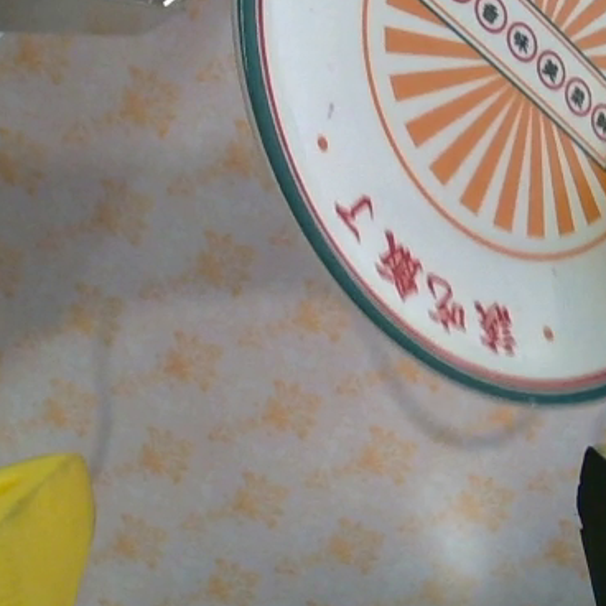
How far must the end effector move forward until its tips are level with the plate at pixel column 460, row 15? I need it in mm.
117 millimetres
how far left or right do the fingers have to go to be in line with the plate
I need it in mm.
right 32 millimetres
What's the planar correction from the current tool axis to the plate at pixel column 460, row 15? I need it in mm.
right 32 millimetres and up 50 millimetres
